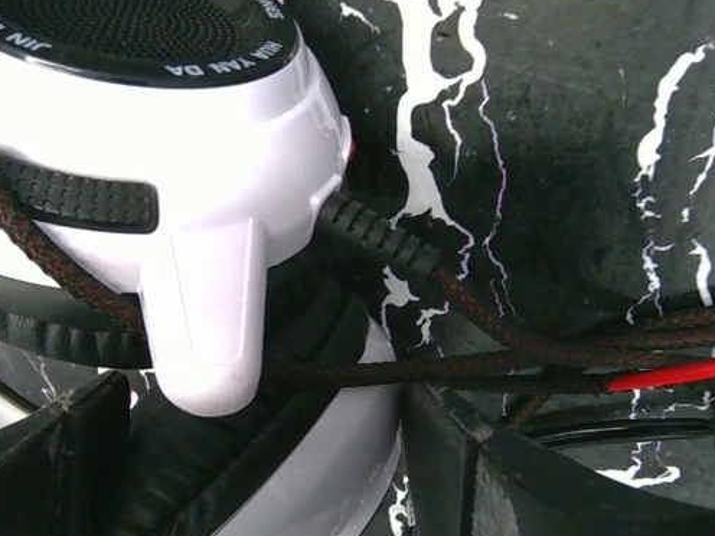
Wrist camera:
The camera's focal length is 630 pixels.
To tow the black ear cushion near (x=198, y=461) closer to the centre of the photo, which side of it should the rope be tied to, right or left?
right

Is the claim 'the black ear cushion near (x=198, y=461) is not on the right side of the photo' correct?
yes

